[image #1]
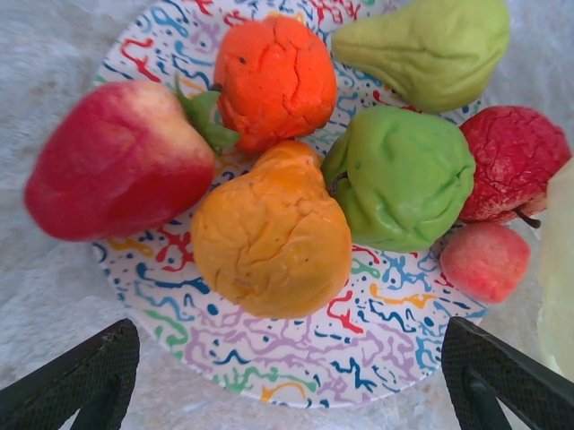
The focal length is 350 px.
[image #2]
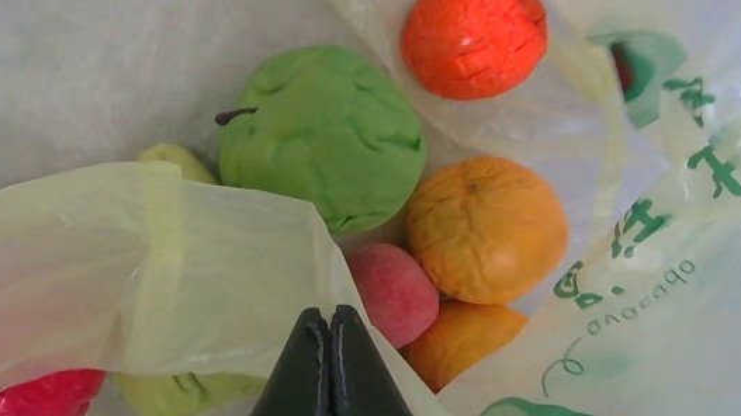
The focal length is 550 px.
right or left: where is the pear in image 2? left
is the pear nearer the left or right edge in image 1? right
